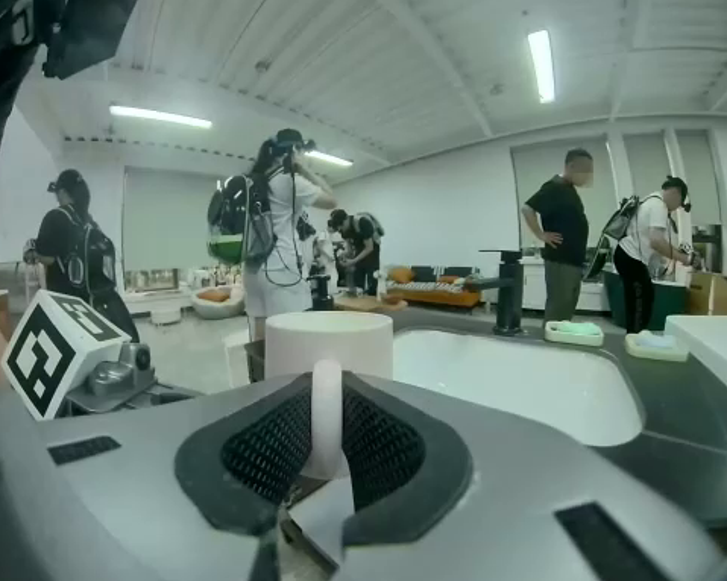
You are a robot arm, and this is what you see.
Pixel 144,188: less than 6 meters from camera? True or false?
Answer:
true
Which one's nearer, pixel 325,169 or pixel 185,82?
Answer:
pixel 185,82
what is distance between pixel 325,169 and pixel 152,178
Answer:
3.39 meters
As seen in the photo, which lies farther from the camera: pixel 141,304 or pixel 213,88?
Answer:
pixel 141,304
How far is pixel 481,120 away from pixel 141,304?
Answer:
5.88 meters
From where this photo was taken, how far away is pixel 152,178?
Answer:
2.59 meters
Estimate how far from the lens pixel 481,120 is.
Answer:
2.58 meters
